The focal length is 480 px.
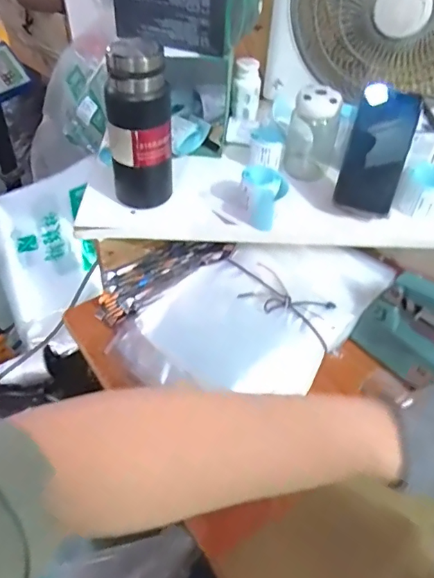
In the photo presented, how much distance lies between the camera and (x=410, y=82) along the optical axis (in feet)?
2.40

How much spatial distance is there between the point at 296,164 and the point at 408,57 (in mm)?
228

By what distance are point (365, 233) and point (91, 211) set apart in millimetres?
381

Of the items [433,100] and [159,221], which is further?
[433,100]

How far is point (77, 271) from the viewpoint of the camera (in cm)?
99.9

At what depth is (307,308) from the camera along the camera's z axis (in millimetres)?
633

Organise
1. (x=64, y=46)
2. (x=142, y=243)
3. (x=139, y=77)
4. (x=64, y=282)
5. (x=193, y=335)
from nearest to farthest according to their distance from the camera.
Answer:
1. (x=139, y=77)
2. (x=193, y=335)
3. (x=142, y=243)
4. (x=64, y=282)
5. (x=64, y=46)

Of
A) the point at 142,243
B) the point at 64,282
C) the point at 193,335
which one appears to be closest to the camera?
the point at 193,335

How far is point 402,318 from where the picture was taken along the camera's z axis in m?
0.62

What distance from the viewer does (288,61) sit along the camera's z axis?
78.5 centimetres

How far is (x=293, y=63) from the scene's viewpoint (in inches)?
30.80

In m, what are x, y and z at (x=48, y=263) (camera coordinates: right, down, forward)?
(-0.365, -0.055, 1.030)

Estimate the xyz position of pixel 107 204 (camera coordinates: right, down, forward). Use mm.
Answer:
(-157, -121, 676)

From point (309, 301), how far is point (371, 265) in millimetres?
109

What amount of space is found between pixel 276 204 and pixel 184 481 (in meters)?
0.43

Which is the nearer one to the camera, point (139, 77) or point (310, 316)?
point (139, 77)

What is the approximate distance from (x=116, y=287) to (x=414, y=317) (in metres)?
0.40

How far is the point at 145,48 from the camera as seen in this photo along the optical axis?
541 millimetres

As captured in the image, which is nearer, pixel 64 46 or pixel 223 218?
pixel 223 218

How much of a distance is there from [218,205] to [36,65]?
1208 mm

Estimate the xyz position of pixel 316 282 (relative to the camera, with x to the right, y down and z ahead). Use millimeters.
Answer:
(137, -10, 662)

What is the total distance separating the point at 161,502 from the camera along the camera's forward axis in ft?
0.88

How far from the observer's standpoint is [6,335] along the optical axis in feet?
3.88
